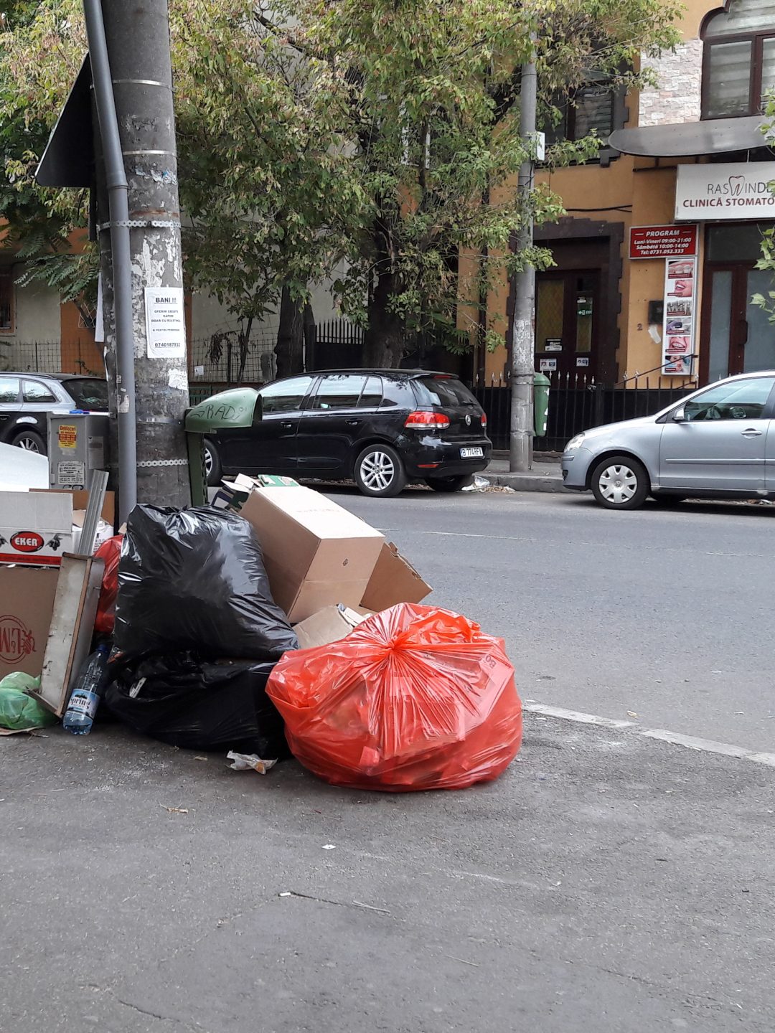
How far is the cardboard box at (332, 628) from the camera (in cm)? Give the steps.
Endpoints: (297, 638), (370, 611)
Actual size ~ 32.0 cm
Size in the image = sqrt((370 - 297)**2 + (638 - 611)**2) = 78 px
Focal length ~ 1430 px
Distance = focal length * actual size / size in the image = 1430 * 32.0 / 78 = 586.7 cm
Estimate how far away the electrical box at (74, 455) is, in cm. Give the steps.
Endpoints: (78, 413), (78, 490)
Actual size ~ 34.8 cm
Size in the image = 490 - 413 = 77 px
Distance = focal length * actual size / size in the image = 1430 * 34.8 / 77 = 646.3 cm
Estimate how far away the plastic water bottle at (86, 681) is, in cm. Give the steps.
Endpoints: (105, 641), (73, 734)
Actual size ~ 41.4 cm
Size in the image = sqrt((105 - 73)**2 + (734 - 641)**2) = 98 px
Distance = focal length * actual size / size in the image = 1430 * 41.4 / 98 = 604.1 cm
